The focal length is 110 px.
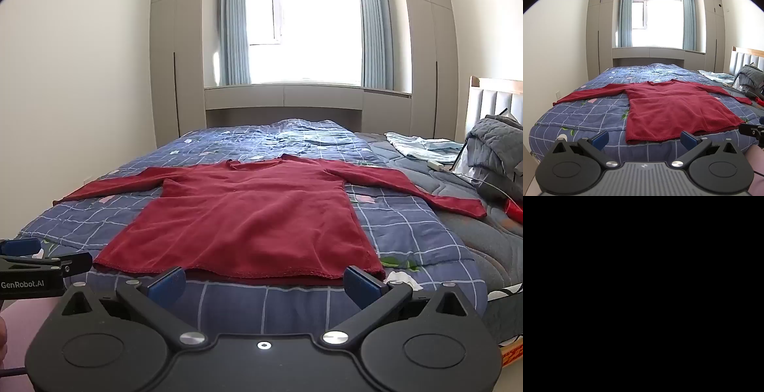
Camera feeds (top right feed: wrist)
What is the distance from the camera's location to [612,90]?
52.2 cm

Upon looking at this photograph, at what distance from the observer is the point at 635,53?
1.916 metres

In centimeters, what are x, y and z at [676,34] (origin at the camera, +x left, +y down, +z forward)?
(-74.8, -161.6, 217.7)

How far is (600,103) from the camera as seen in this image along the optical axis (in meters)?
0.436

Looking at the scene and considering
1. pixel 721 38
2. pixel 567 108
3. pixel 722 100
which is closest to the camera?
pixel 567 108

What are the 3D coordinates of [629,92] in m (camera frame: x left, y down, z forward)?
(0.067, -0.051, 0.502)

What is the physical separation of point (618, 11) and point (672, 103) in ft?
8.581

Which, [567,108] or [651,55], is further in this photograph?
[651,55]

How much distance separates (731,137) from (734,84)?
0.883 meters

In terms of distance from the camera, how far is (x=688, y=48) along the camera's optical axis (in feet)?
7.415

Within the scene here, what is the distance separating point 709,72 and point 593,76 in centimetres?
209.3

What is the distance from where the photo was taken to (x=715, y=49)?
1829 millimetres

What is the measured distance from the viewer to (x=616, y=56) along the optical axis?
1927 mm

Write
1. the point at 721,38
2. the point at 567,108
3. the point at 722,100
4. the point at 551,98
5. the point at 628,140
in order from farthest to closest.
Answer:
1. the point at 721,38
2. the point at 551,98
3. the point at 722,100
4. the point at 567,108
5. the point at 628,140

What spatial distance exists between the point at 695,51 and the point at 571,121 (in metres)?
2.294

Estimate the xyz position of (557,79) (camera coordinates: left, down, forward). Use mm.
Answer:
(1165, -327, 1140)

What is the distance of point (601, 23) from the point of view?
1603 millimetres

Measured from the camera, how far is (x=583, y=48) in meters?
1.701

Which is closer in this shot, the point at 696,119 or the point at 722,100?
the point at 696,119

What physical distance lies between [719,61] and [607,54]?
237.0 centimetres

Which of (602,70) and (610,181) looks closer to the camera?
(610,181)

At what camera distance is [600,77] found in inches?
35.35

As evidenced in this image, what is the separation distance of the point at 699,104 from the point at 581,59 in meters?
2.079
